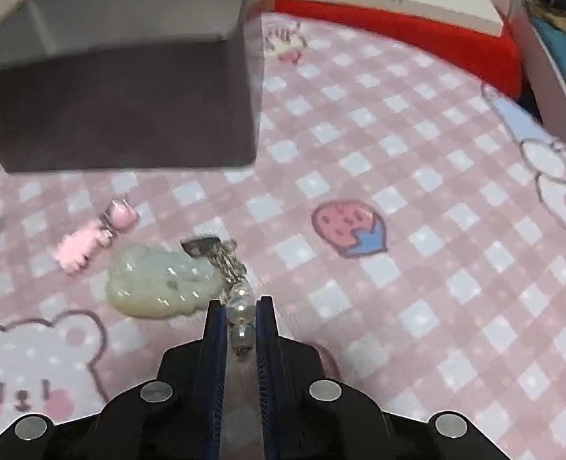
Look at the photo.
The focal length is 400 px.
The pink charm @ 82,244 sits 15.1 cm from the camera.
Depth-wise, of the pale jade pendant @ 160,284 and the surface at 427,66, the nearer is the pale jade pendant @ 160,284.
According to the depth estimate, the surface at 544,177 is 18.0 cm from the camera.
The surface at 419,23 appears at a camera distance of 99.2 cm.
